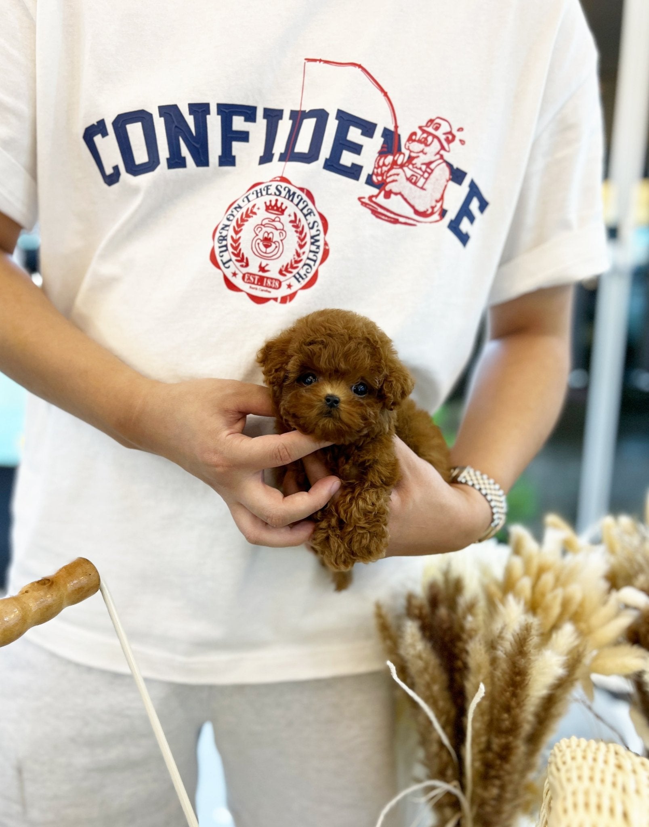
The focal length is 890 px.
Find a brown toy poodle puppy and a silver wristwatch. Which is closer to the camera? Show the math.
Brown toy poodle puppy: at (352, 417), depth ≈ 62.6 cm
Silver wristwatch: at (487, 493), depth ≈ 79.6 cm
Compare the depths: 62.6 < 79.6
Closer to the camera: brown toy poodle puppy
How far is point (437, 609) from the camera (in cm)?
83.6
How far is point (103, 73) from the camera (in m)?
0.70
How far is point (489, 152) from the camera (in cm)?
76.7
